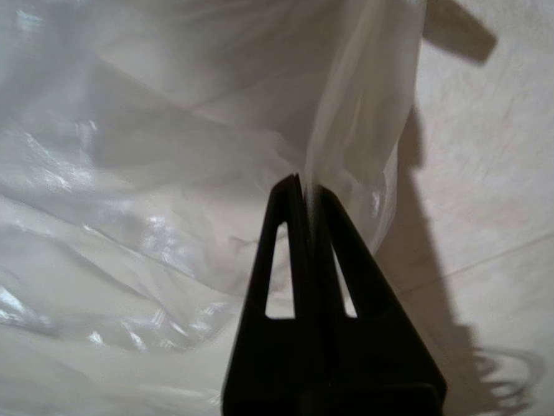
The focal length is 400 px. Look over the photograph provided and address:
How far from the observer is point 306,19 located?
0.20 meters

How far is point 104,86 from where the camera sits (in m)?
0.22

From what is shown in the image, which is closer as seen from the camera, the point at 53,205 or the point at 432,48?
the point at 432,48

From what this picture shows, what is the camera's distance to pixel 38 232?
301 mm

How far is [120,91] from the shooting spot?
0.22 m

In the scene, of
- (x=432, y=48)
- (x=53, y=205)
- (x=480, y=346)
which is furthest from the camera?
(x=480, y=346)

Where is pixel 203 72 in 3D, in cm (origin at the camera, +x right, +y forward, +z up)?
(-4.1, 21.8, 7.3)

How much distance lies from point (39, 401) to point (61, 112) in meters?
0.39

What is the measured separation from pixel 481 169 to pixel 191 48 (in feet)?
0.65

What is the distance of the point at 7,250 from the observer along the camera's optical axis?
0.31 m

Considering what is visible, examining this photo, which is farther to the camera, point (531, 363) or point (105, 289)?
point (531, 363)

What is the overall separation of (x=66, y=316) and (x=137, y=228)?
145mm

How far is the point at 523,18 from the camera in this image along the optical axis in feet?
0.66

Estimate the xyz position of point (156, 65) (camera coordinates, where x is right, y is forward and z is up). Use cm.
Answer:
(-6.5, 21.4, 7.6)

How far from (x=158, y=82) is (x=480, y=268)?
0.29 m

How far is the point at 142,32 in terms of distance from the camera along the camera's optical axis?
0.667 feet

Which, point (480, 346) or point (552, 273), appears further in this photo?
point (480, 346)

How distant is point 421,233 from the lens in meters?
0.31

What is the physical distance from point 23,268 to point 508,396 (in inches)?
23.12

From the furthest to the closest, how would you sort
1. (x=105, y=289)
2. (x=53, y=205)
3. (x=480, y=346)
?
(x=480, y=346) → (x=105, y=289) → (x=53, y=205)

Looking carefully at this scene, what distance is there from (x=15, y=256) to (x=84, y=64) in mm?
189

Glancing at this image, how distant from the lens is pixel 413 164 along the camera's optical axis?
26.1cm

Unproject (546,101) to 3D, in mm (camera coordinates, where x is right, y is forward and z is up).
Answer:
(156, 235, 62)
